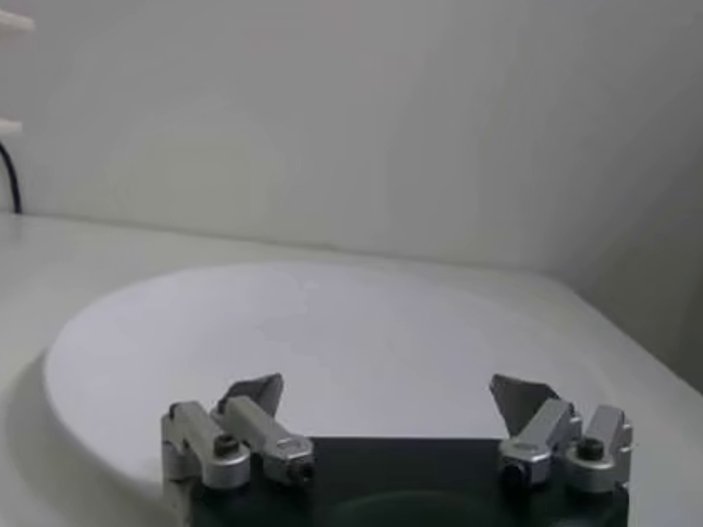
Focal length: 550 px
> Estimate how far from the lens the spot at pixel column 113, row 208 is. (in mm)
650 millimeters.
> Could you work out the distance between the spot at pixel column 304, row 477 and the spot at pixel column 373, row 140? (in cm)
52.3 centimeters.
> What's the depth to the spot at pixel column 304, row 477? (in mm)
145 millimeters.
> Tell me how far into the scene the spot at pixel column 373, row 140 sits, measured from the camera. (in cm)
62.8 centimeters.
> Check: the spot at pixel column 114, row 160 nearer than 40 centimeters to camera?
No.
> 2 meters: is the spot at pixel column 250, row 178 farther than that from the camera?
No.
